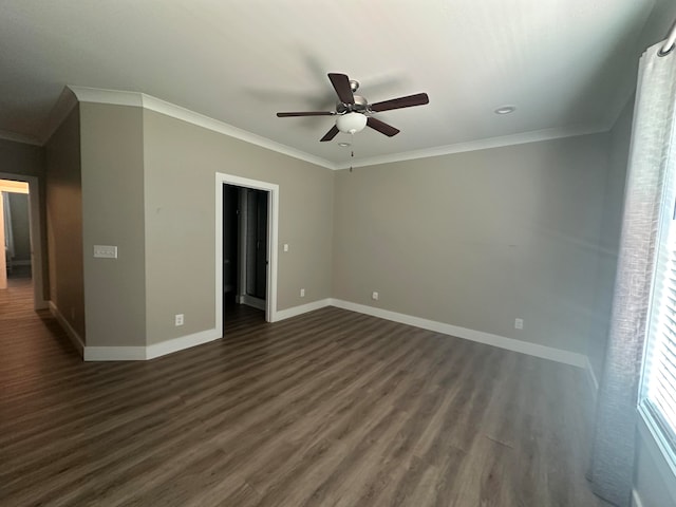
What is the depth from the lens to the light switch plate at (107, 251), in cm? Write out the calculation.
Edges: (93, 251), (117, 252)
Actual size across the view: about 25.6 cm
Size in pixels = sqrt((117 - 93)^2 + (252 - 251)^2) = 24 px
Focal length: about 280 px
Depth = focal length * actual size / size in pixels = 280 * 25.6 / 24 = 298.7 cm
